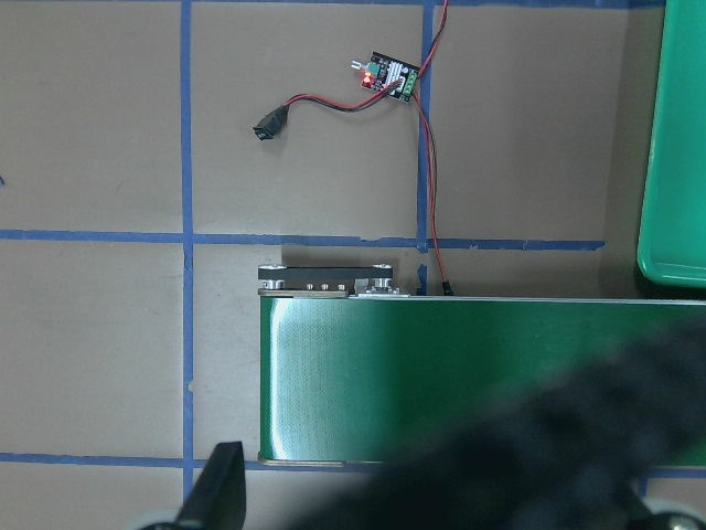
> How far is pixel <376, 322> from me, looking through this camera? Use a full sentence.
The distance between the lens and pixel <376, 322> is 45.4 cm.
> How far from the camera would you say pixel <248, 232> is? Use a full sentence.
The picture puts pixel <248, 232> at a depth of 52.2 cm.
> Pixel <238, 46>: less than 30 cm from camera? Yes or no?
No
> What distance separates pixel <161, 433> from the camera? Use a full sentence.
The estimated depth of pixel <161, 433> from the camera is 53.8 cm.
